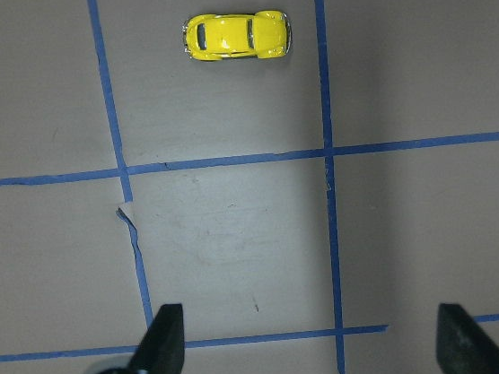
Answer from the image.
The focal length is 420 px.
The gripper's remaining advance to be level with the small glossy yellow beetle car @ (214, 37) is 0.282 m.
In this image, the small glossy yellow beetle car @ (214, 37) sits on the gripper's left.
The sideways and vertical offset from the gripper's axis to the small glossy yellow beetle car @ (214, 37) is 0.077 m left and 0.156 m up.
